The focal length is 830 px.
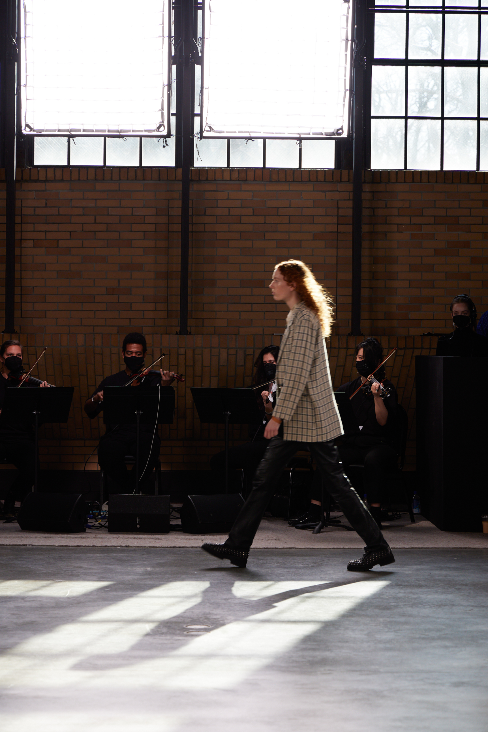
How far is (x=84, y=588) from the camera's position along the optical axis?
434 cm

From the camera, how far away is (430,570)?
16.0ft

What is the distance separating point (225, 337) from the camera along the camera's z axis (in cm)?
814

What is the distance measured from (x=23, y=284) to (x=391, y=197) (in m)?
3.86

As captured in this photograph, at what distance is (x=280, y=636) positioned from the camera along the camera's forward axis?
11.4 feet

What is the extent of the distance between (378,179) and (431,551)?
425 cm

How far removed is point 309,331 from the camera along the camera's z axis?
4.67 metres

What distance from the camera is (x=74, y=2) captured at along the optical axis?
26.6 ft

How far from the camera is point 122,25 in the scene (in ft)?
26.7

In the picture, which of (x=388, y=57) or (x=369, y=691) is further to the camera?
(x=388, y=57)

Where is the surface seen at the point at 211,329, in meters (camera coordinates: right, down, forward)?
(-0.33, -0.37, 8.43)

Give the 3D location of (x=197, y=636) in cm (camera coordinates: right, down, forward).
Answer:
(-20, 113, 346)

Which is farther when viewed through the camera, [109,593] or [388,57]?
[388,57]

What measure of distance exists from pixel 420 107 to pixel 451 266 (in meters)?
1.69

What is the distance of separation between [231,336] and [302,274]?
3.44 m

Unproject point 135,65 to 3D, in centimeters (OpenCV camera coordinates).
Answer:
(-107, -296, 817)

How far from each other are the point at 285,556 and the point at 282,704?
8.75 feet

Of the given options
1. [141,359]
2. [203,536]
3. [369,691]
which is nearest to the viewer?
[369,691]

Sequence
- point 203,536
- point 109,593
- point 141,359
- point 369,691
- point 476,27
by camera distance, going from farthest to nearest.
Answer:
point 476,27, point 141,359, point 203,536, point 109,593, point 369,691

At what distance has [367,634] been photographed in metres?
3.53

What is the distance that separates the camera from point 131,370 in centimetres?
719

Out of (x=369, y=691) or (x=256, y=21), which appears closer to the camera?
(x=369, y=691)

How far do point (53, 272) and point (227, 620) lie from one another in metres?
5.49
